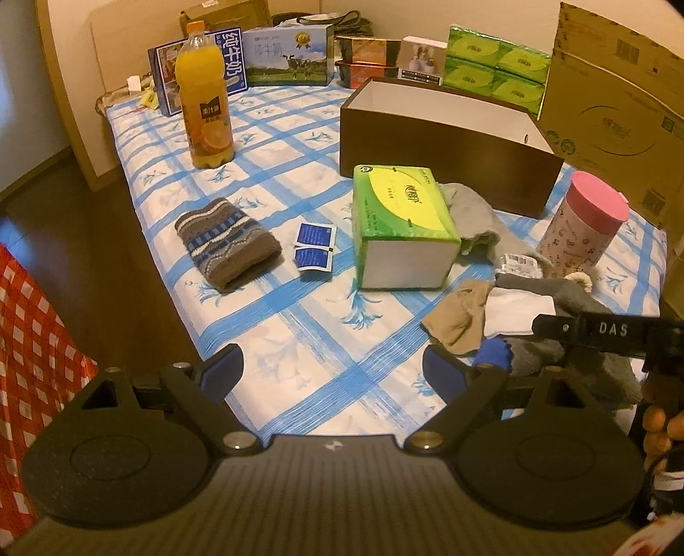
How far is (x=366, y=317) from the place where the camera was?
1.055ft

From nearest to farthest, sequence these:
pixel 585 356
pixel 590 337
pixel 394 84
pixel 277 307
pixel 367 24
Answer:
pixel 590 337 → pixel 585 356 → pixel 277 307 → pixel 394 84 → pixel 367 24

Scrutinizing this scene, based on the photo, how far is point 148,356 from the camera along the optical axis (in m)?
0.850

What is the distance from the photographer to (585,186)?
0.276 m

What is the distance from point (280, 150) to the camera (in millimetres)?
569

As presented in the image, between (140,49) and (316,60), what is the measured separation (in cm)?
101.8

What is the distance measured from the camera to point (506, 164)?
0.393 m

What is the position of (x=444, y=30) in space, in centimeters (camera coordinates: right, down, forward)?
(51.2, -110.3, 109.3)

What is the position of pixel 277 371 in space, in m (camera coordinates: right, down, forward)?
(-0.051, 0.093, 0.281)

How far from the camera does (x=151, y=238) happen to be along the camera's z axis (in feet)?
1.368

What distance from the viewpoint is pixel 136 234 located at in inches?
47.45

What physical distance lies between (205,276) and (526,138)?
62.4 cm

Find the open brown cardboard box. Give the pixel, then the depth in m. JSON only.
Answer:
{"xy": [449, 146], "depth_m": 0.406}

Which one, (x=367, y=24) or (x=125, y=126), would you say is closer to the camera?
(x=125, y=126)

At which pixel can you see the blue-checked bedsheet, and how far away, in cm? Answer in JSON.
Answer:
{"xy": [274, 308], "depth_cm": 32.9}

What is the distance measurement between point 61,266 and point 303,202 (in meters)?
1.407

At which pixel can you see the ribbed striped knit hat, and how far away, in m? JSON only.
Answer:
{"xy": [227, 244], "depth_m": 0.361}

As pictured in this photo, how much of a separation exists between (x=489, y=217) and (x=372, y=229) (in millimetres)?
177

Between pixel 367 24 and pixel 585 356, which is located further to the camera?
pixel 367 24

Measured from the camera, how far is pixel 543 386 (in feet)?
0.238
